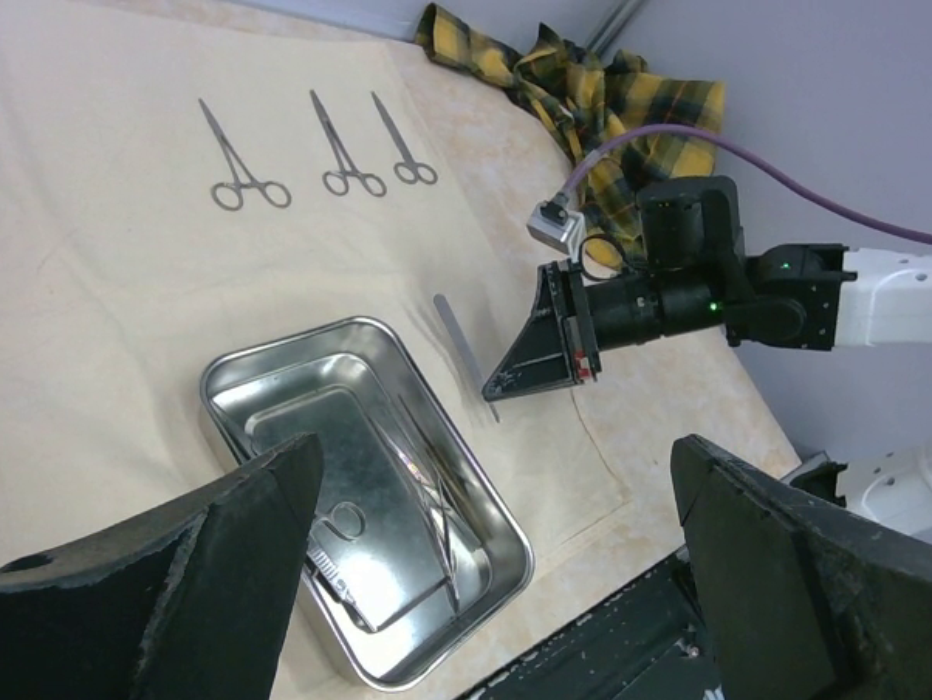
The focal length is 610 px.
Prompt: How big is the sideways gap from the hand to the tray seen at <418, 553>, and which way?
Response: Left: 5.8 cm.

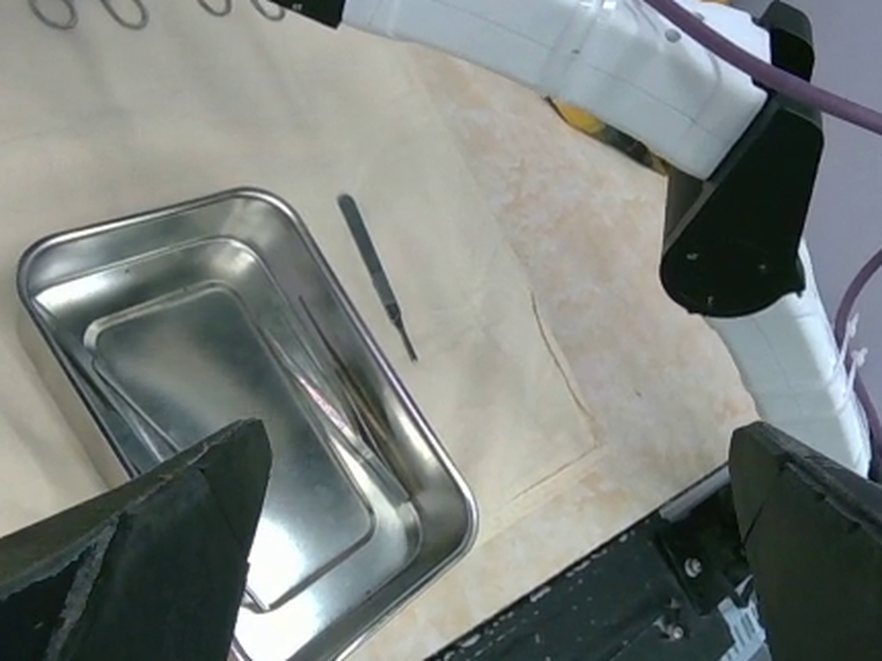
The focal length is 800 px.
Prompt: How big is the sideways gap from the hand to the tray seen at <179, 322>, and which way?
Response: Left: 17.6 cm.

